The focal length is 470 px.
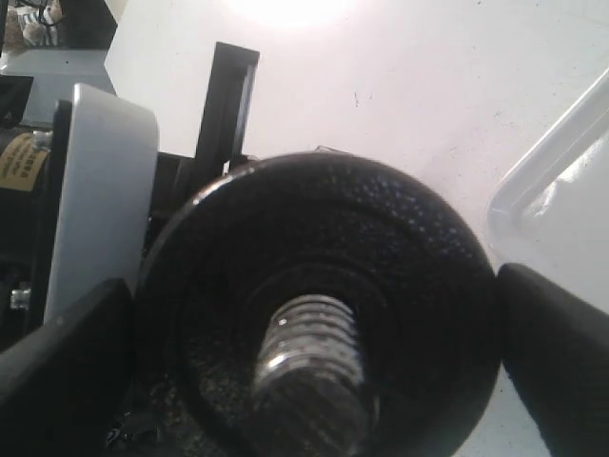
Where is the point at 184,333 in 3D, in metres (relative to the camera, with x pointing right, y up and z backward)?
(-0.026, -0.027, -0.102)

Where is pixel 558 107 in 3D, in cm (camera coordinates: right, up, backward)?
(16.3, 6.4, -30.4)

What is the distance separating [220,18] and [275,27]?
0.443ft

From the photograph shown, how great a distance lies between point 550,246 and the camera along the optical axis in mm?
291

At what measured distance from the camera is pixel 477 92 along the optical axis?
0.35 meters

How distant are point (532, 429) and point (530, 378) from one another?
8.83 inches

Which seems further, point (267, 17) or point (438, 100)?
point (267, 17)

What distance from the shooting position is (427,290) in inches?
3.98

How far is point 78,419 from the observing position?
0.279 feet

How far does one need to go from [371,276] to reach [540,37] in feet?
0.97

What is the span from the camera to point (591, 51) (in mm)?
297

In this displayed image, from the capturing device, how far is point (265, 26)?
22.22 inches

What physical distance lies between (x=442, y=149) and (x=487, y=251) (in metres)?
0.09

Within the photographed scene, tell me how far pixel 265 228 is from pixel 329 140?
35.5 cm

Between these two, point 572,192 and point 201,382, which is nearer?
point 201,382

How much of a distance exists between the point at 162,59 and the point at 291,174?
2.378ft

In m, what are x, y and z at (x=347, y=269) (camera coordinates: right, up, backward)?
(0.010, -0.014, -0.101)

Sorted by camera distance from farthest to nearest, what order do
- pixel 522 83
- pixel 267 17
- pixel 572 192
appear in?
pixel 267 17
pixel 522 83
pixel 572 192

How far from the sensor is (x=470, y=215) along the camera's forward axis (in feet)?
1.09

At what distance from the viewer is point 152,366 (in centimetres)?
10.2

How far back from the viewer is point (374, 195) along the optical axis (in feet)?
0.33

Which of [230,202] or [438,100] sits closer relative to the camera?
[230,202]

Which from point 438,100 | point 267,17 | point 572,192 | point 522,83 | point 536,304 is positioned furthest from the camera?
point 267,17
